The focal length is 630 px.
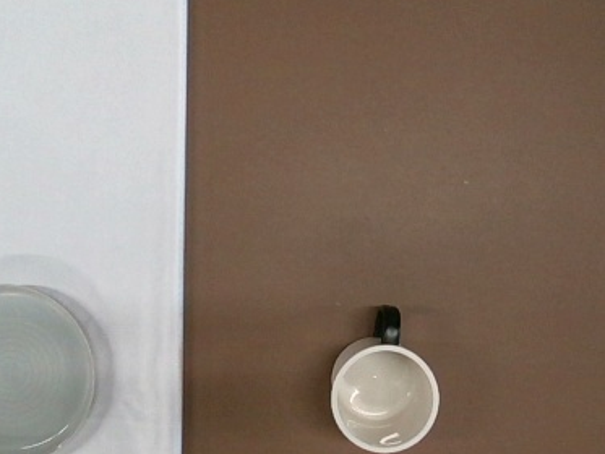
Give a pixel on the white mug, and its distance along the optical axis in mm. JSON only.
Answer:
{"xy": [385, 394], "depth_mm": 624}

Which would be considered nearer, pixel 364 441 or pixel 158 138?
pixel 364 441

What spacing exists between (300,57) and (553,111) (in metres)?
0.260

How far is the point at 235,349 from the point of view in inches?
24.96

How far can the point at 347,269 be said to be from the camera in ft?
2.079

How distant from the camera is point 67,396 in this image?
62.9 cm

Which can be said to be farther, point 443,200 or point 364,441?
point 443,200

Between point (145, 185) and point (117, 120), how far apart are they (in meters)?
0.072

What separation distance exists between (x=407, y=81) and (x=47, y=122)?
0.367 m

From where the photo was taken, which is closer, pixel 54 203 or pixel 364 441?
pixel 364 441

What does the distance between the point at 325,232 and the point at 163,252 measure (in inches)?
6.50

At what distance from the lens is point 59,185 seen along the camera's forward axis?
63.9 centimetres

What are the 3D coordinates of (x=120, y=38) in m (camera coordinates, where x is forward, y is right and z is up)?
(0.642, -0.184, 0.191)

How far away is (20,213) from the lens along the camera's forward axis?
0.639 m

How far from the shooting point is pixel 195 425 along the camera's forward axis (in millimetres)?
633

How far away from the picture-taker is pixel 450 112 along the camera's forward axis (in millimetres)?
635

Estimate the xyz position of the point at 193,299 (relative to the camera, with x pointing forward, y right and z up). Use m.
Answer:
(0.635, -0.110, -0.074)

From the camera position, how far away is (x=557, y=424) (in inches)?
24.70

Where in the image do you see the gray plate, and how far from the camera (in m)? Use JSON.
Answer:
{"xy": [5, 375], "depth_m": 0.631}
